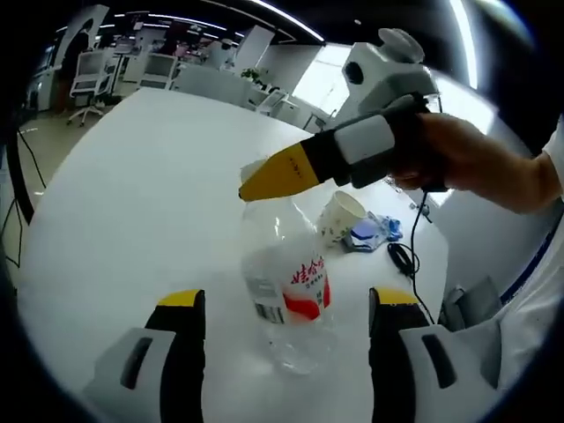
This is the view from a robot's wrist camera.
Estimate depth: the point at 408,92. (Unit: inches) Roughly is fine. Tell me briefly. The camera is separated from the point at 408,92 by 4 inches.
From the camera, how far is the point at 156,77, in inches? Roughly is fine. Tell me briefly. From where the picture was taken, the point at 156,77 is about 55 inches away.
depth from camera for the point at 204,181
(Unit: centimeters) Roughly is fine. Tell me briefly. Along the camera's viewing axis, the point at 204,181 is 28 centimeters out.
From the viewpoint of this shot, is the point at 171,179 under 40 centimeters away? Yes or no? Yes.
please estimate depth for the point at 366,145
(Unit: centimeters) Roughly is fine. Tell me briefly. The range from the camera to the point at 366,145 is 9 centimeters.
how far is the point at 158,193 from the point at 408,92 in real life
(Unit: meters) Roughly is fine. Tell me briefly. The straight-line distance between the point at 408,92 and the point at 158,193 is 0.30 meters.
